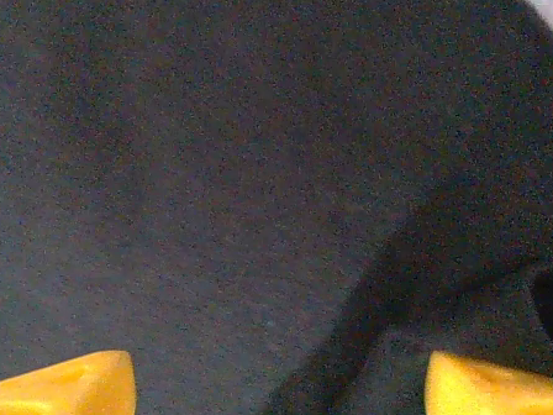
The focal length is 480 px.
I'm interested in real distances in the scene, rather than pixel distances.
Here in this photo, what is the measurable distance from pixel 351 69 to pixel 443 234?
0.119 feet

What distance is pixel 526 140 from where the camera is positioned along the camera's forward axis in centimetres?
8.1

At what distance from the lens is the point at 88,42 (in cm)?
9.6

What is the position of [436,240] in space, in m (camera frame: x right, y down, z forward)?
(0.031, 0.006, 0.095)

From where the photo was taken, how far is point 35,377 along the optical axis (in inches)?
3.11

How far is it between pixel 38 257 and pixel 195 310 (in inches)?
1.82

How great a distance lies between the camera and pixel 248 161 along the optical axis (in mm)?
98

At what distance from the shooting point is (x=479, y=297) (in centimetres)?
9.3

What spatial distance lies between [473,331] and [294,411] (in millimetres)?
60

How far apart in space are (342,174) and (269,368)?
0.191ft

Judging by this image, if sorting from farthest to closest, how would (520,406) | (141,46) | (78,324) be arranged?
1. (78,324)
2. (141,46)
3. (520,406)

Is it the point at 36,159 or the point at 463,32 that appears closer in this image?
the point at 463,32

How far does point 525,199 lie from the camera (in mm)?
86

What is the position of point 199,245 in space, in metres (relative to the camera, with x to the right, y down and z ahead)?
(-0.018, 0.009, 0.112)

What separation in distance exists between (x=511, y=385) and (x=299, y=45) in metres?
0.066

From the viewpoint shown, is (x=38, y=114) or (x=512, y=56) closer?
(x=512, y=56)

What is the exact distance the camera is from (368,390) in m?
0.109

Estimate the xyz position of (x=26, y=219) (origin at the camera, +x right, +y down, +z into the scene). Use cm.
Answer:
(-6.5, 0.3, 12.5)

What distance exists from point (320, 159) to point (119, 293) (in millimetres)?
68

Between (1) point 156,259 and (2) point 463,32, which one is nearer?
(2) point 463,32

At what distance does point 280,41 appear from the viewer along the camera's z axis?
0.280 ft

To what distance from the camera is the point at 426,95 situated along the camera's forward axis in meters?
0.082

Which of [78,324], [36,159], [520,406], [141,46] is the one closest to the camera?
[520,406]
